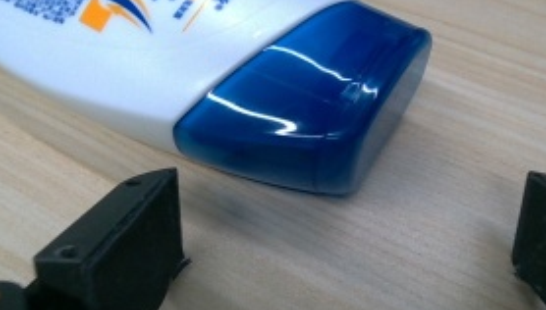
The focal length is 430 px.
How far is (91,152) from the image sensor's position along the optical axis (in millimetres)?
121

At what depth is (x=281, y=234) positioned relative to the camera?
105 millimetres

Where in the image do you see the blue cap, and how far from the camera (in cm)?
(313, 103), 8.8 cm

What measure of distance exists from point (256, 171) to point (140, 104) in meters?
0.030

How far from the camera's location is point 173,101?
96 mm

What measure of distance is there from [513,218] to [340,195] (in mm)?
44

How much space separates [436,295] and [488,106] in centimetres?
5.8

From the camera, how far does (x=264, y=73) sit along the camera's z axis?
0.300 ft

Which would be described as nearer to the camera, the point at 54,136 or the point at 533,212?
the point at 533,212

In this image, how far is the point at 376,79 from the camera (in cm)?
8.7

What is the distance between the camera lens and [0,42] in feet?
0.370

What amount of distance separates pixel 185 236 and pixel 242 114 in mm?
35

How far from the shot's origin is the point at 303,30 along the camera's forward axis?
9.2 cm

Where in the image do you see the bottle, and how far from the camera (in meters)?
(124, 22), 0.100 meters

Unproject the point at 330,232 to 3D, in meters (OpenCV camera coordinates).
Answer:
(0.014, 0.019, 0.104)

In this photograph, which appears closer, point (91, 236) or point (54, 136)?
point (91, 236)

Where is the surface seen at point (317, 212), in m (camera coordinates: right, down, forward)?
(0.011, 0.015, 0.107)

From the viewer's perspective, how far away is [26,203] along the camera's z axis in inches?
4.50

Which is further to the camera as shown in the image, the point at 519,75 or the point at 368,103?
the point at 519,75
